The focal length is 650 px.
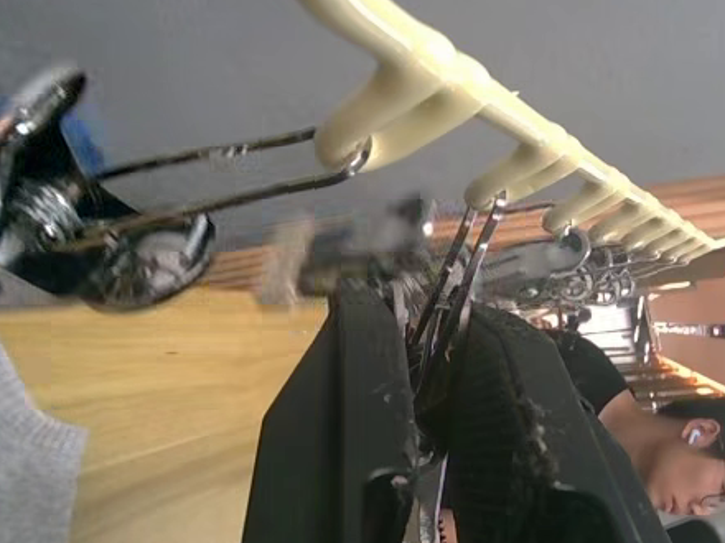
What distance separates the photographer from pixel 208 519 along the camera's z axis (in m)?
0.409

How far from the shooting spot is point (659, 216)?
17.0 centimetres

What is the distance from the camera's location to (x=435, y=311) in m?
0.093

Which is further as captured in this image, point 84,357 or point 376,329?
point 84,357

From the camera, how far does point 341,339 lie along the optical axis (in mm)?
77

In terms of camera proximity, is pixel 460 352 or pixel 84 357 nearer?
pixel 460 352

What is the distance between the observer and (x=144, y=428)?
1.240 feet

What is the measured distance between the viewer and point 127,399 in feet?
1.217

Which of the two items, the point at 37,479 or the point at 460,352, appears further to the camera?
the point at 37,479

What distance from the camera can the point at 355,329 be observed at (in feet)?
0.258

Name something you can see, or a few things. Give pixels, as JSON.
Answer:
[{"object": "person", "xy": [696, 461]}]

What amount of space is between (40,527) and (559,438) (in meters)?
0.309

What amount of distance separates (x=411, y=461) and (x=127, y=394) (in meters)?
0.344

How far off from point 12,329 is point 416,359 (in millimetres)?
286

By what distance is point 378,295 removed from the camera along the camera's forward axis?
89 millimetres

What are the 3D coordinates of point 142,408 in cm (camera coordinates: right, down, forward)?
(-12.9, 8.1, 38.0)

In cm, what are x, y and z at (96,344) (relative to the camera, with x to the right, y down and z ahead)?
(-14.8, 4.1, 36.0)

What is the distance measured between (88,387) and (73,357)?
1.8 cm
